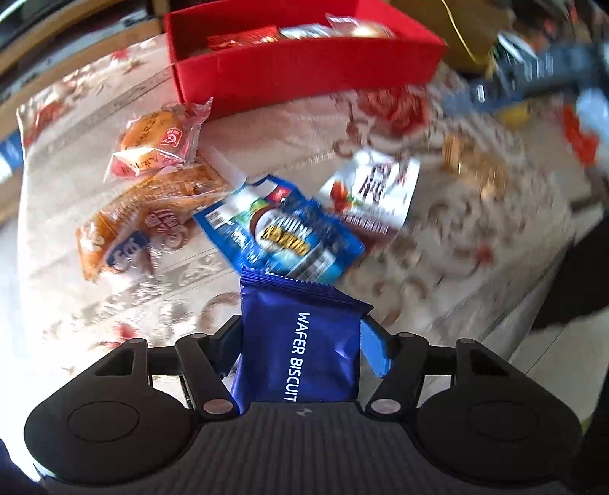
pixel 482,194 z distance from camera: 0.230 m
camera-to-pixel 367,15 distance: 0.299 m
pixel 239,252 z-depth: 0.171 m
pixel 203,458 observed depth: 0.043 m
